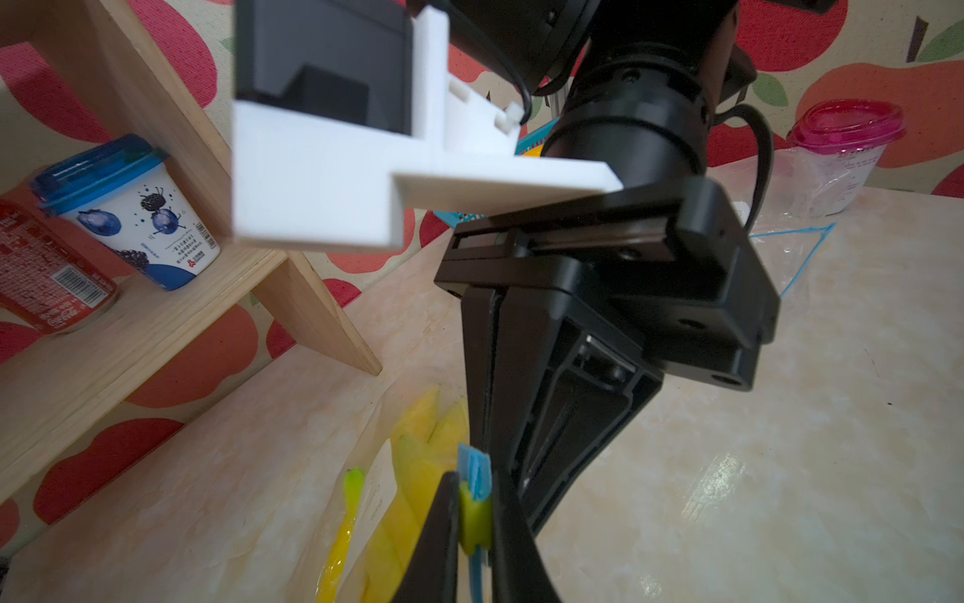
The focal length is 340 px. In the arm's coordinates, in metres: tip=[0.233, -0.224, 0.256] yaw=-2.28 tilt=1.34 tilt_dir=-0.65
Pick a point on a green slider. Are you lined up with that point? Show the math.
Green slider: at (474, 509)
Going straight down, the gripper lands at: (476, 485)
Error right in the picture ~ 0.004 m
Error up in the picture ~ -0.011 m
Picture right, in the arm's axes = (cos(yaw), sin(yaw)) = (cos(-2.28), sin(-2.28)) = (-0.651, -0.759)
Picture up, in the arm's axes = (-sin(yaw), cos(yaw)) = (0.759, -0.651)
Move = error right * picture right + error up * picture up = 0.004 * (-0.651, -0.759) + (-0.011) * (0.759, -0.651) = (-0.011, 0.004) m
Goal = tip + move = (0.233, -0.224) + (-0.011, 0.004) = (0.222, -0.220) m
Distance to move = sqrt((-0.011)**2 + 0.004**2) = 0.012 m
Lined up (within 0.02 m)? 0.012 < 0.02, so yes
